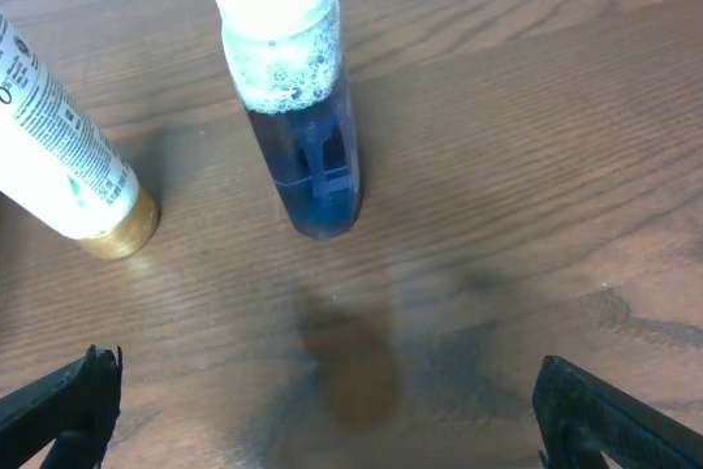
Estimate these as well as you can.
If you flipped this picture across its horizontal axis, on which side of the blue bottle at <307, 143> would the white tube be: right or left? left
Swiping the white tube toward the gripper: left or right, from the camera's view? right
